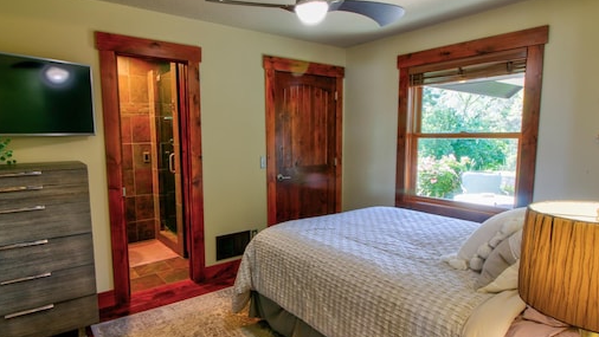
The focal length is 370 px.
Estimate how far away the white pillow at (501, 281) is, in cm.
155.0
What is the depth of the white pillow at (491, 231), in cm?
193.3
